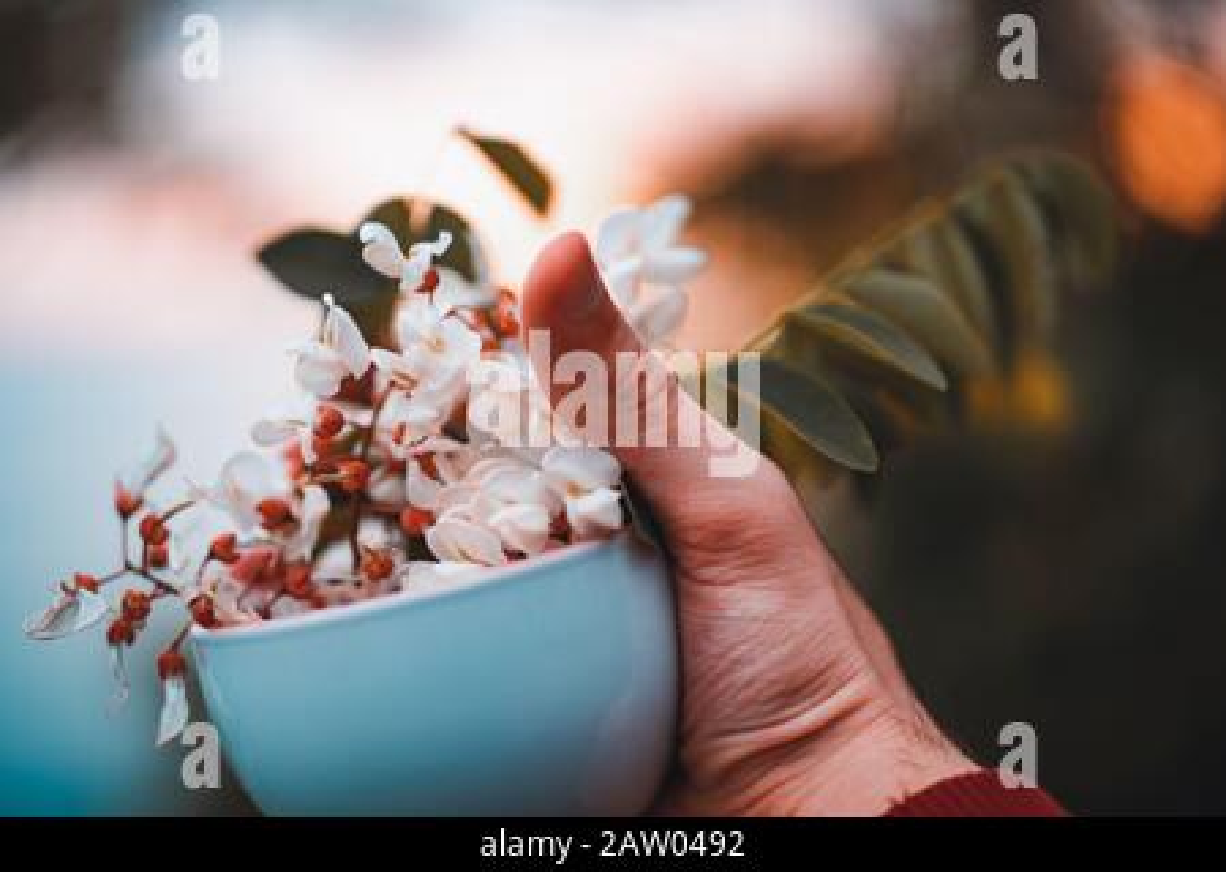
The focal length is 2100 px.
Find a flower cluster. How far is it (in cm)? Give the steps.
Position in the image: (374, 461)
Edge pixels: (31, 636), (696, 265)
Size in pixels = sqrt((696 - 31)^2 + (636 - 265)^2) = 761 px
True size: about 17.8 cm
Depth = focal length * true size / size in pixels = 2100 * 17.8 / 761 = 49.1 cm
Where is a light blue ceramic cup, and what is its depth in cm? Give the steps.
Position in the image: (461, 693)
Edge pixels: (222, 726), (674, 666)
Size in pixels = sqrt((674 - 222)^2 + (726 - 666)^2) = 456 px
True size: about 10.1 cm
Depth = focal length * true size / size in pixels = 2100 * 10.1 / 456 = 46.5 cm
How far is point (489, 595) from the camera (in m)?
0.46
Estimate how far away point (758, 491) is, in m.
0.52
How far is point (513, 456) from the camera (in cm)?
48.4
